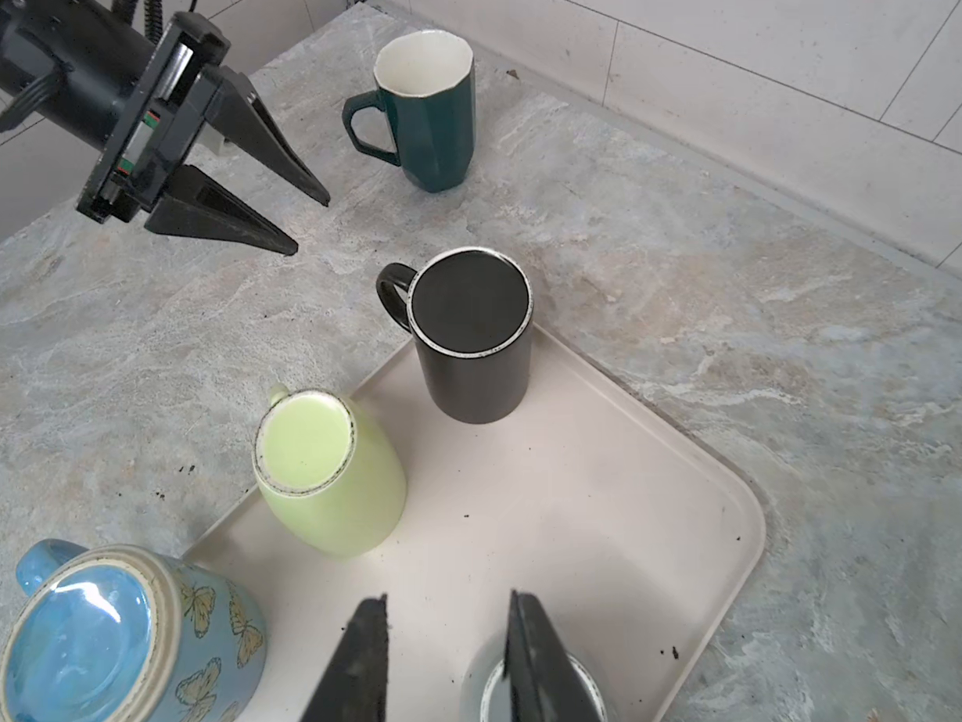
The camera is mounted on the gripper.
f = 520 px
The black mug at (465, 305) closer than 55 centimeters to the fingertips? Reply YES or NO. YES
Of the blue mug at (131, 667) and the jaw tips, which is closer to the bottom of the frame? the blue mug at (131, 667)
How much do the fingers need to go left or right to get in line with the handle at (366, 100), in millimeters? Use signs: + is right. -62
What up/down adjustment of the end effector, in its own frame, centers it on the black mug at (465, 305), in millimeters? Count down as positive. 50
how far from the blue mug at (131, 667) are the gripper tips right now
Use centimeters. 21.3
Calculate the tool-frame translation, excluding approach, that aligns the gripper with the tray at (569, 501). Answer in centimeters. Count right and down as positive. [8.7, 17.2]
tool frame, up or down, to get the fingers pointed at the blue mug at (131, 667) down
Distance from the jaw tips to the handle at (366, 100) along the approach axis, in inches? 16.3
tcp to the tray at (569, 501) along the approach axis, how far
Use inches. 8.2
